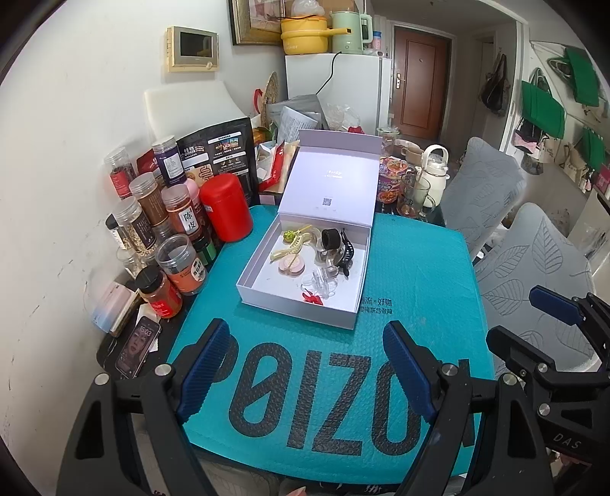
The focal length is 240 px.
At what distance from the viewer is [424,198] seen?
1.814ft

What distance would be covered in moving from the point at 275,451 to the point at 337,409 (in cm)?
11.8

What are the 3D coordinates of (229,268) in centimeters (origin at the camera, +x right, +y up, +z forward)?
(-16.9, -2.4, 51.3)

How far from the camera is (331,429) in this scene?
281 mm

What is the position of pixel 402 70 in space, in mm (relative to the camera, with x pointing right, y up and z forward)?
(1526, 2897, 2485)

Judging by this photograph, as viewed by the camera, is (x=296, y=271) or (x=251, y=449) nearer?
(x=251, y=449)

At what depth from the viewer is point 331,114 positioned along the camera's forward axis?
75.0 cm

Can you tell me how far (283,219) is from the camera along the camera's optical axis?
553 millimetres

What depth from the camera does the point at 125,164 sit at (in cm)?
36.3

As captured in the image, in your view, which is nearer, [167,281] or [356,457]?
[356,457]

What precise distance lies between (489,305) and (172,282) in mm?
759

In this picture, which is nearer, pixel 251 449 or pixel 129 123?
pixel 251 449

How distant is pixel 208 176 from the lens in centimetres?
53.7

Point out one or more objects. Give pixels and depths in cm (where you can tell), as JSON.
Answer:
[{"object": "teal mailer", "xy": [419, 267], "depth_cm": 48.0}, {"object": "phone", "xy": [138, 345], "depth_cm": 37.4}, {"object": "white kettle", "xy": [435, 172], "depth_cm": 55.6}, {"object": "red canister", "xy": [227, 208], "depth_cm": 50.2}, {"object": "small red bow", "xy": [313, 298], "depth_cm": 41.8}, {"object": "open pale-lilac box", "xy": [263, 284]}]

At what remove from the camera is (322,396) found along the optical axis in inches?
12.62

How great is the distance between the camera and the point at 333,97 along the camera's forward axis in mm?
927

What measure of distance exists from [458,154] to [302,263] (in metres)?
3.276

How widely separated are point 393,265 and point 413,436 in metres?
0.354
